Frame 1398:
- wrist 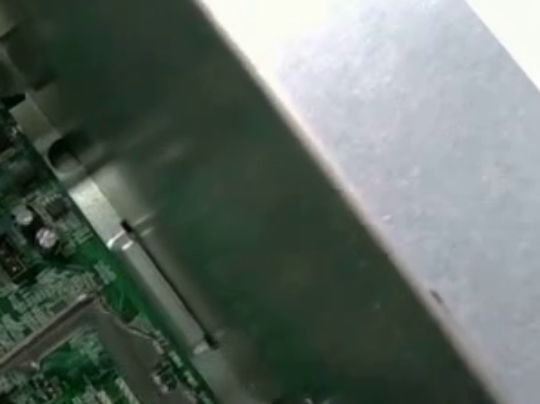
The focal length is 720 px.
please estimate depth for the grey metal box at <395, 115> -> About 0.059 m.
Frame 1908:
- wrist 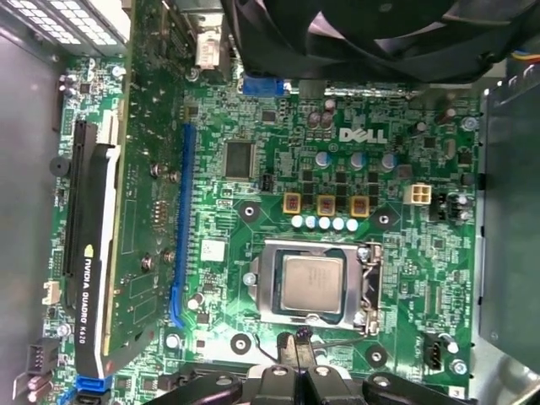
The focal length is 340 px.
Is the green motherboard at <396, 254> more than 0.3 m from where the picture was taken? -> No.
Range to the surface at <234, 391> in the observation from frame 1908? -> About 0.089 m.
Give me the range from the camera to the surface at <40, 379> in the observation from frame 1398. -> About 0.181 m.
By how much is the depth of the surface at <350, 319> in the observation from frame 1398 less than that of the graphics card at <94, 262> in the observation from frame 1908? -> 0.048 m.
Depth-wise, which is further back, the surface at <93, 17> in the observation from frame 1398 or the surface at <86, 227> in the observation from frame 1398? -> The surface at <86, 227> in the observation from frame 1398.
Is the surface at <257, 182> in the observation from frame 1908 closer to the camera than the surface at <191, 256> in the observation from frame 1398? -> No.
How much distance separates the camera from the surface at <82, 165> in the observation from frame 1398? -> About 0.202 m.
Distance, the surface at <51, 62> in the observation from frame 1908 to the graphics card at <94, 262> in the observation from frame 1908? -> About 0.145 m.
